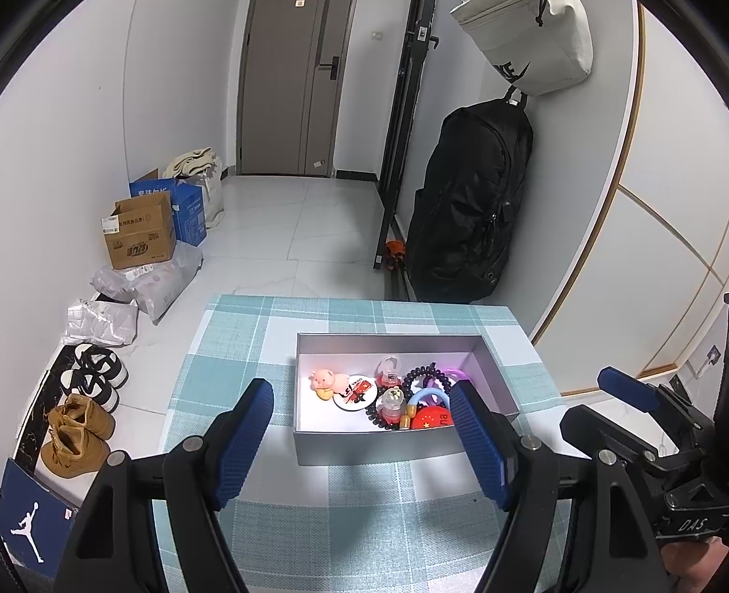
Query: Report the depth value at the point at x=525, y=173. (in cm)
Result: Looks like 44.8 centimeters.
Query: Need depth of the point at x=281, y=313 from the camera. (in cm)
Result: Around 35.1 centimeters.
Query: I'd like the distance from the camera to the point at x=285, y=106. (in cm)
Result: Somewhere near 191.7 centimeters.
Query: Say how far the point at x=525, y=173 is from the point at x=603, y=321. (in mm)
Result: ~361 millimeters
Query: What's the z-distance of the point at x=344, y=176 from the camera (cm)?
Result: Around 236.1 centimeters.
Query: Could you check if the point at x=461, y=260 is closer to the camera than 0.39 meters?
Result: nope
